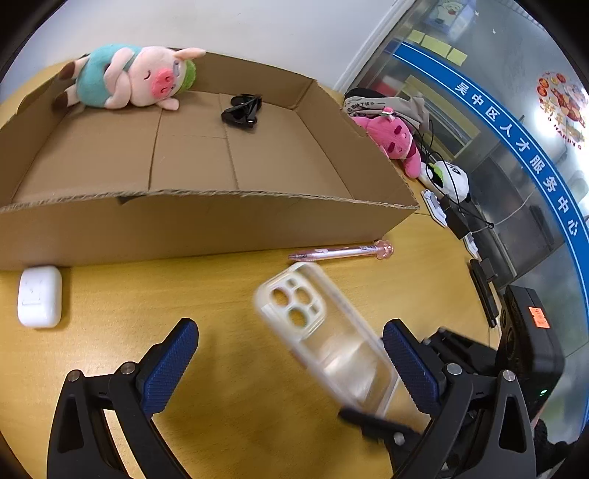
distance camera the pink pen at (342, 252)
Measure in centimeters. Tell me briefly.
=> Somewhere near 22.5 centimeters.
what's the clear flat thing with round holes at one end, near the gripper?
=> It's a transparent phone case.
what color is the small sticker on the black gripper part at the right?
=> orange
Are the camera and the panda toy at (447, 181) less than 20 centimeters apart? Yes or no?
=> no
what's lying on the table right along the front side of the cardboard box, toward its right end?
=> a pink pen
